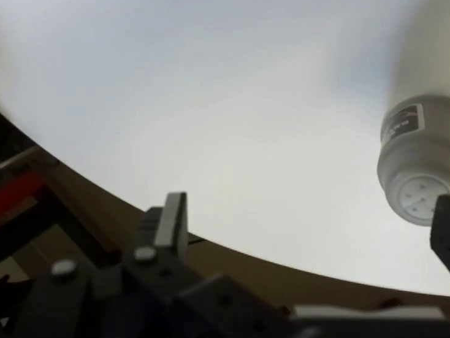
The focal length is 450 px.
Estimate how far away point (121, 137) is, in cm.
33.5
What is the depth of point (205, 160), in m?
0.31
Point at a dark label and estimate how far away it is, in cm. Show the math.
Position in the image: (407, 121)
Endpoints: (383, 130), (423, 114)
Size in pixels = √((423 - 383)² + (130 - 114)²) = 43 px
True size ≈ 2.0 cm
Distance = focal length · true size / size in pixels = 450 · 2.0 / 43 = 20.9 cm
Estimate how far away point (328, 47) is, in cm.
24.6
